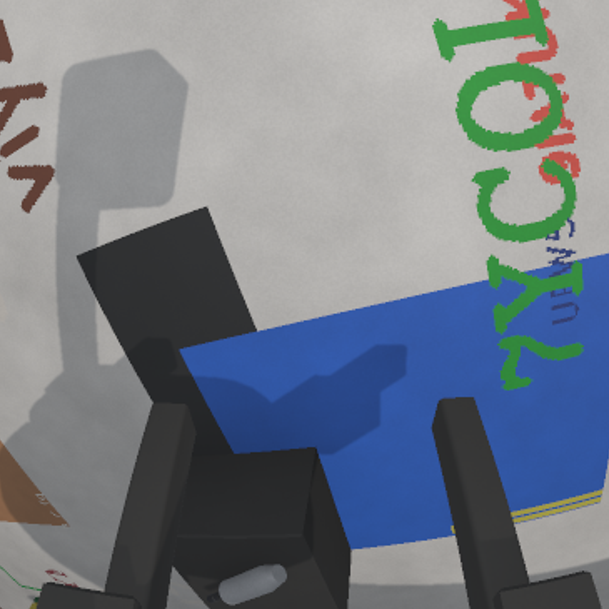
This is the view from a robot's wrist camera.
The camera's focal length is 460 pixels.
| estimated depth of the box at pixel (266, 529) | 14cm |
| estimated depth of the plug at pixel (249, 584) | 14cm |
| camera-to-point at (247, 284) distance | 14cm |
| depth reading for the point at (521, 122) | 11cm |
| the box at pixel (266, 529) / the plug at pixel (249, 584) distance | 2cm |
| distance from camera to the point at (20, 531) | 25cm |
